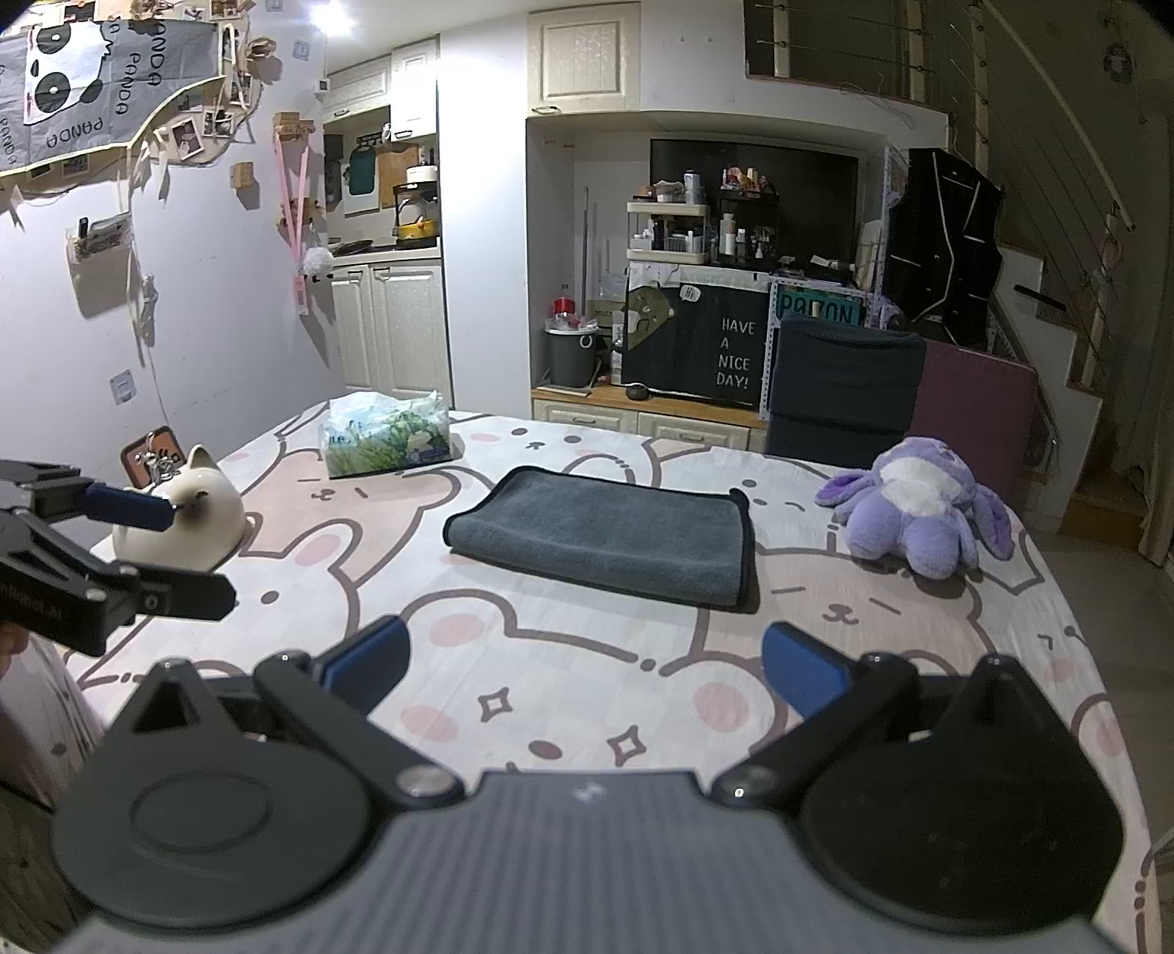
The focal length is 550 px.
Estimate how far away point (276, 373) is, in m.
1.179
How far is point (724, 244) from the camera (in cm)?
203.2
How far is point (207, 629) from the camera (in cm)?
42.9
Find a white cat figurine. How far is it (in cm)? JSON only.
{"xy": [183, 525], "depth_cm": 47.3}
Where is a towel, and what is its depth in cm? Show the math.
Pixel: (604, 533)
Opposite edges: (447, 519), (753, 552)
Span in the image = √((753 − 447)² + (552 − 519)²) = 308 px
True span ≈ 31.5 cm
Depth = focal length × true span ÷ span in the image = 550 × 31.5 ÷ 308 = 56.2 cm
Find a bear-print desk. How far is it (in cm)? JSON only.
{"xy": [587, 660], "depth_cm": 43.2}
